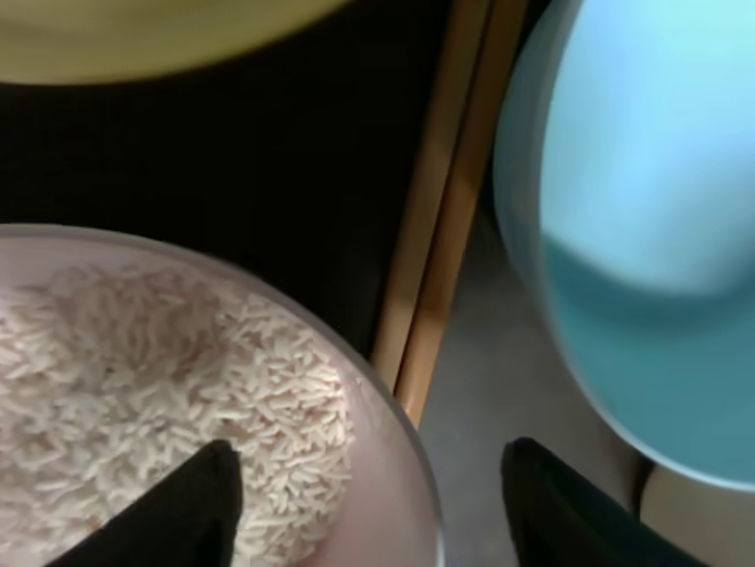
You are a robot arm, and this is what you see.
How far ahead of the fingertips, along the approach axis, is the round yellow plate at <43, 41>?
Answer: ~1.4 in
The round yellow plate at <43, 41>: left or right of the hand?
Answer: left
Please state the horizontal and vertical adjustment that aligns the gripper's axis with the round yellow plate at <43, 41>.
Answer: left by 2.4 in, up by 2.8 in
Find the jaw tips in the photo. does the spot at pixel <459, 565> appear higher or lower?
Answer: lower
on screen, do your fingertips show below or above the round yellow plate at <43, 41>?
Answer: below
